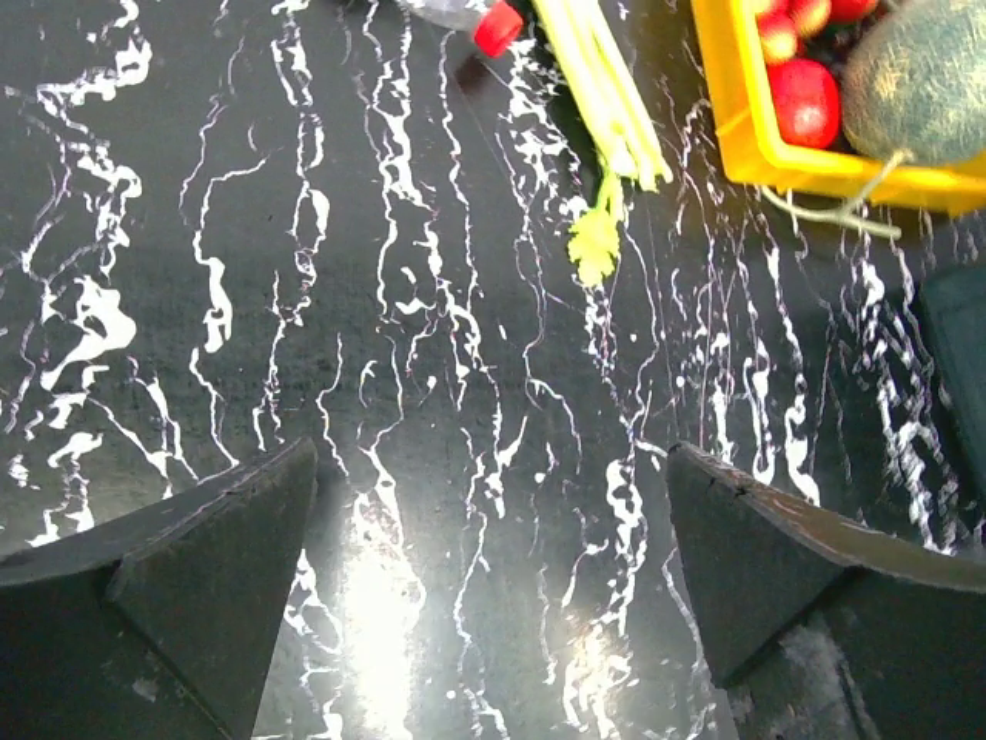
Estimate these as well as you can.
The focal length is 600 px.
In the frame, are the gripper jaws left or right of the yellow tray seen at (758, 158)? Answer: left
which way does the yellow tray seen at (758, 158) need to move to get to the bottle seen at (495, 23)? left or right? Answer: left
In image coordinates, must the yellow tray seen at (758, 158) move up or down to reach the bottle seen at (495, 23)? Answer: up
